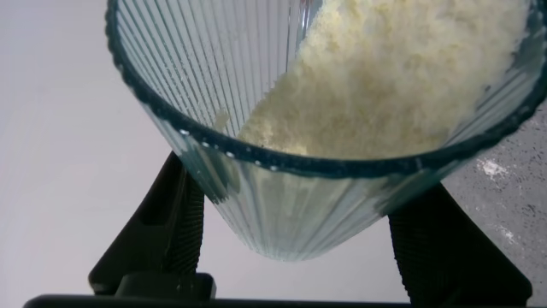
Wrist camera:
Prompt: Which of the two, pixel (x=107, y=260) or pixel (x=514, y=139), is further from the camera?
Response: Pixel (x=514, y=139)

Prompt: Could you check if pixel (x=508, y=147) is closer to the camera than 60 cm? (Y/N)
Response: Y

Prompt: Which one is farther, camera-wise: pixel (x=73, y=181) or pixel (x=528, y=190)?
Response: Pixel (x=73, y=181)

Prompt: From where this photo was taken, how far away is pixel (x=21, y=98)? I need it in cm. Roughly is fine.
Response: 39 cm

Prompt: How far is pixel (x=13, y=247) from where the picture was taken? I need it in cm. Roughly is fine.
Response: 43 cm

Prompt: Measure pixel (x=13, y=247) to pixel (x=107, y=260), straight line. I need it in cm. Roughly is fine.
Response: 52 cm

